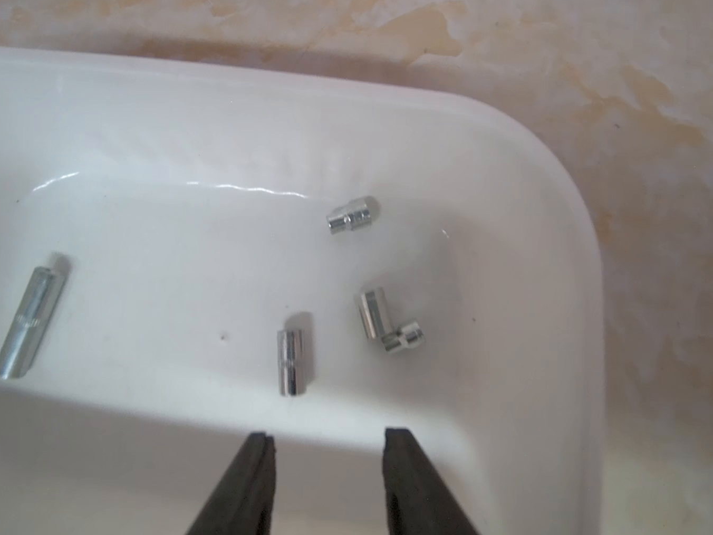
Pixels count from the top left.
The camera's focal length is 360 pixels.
What is the Euclidean distance from the gripper fingertips to the small socket @ (x=350, y=217)?
=> 0.098 m
